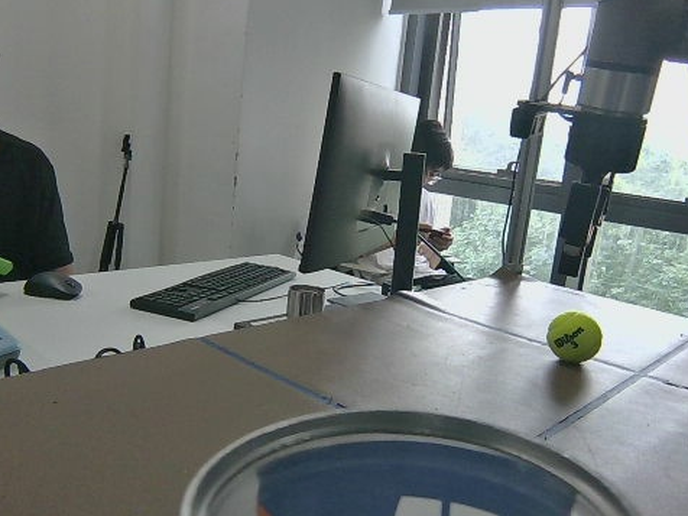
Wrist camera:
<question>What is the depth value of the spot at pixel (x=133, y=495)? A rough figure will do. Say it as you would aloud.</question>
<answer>Forty-eight centimetres.</answer>
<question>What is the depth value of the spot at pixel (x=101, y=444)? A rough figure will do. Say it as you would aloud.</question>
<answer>Fifty-four centimetres.</answer>
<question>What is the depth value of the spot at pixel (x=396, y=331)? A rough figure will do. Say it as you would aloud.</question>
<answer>Ninety-four centimetres.</answer>
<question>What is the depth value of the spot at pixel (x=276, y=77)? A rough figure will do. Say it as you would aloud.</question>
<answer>Two hundred fifty-five centimetres.</answer>
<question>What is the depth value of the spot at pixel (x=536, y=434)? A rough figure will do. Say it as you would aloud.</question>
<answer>Sixty-five centimetres.</answer>
